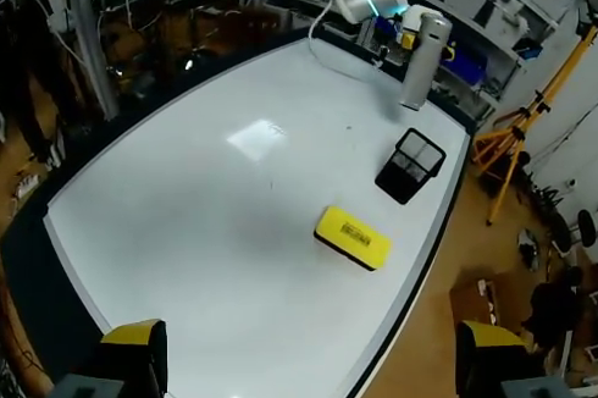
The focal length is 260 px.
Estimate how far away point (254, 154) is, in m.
0.429
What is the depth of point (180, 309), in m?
0.291
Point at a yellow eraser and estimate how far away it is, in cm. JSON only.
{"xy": [352, 238], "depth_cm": 36.1}
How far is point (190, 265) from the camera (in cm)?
32.2
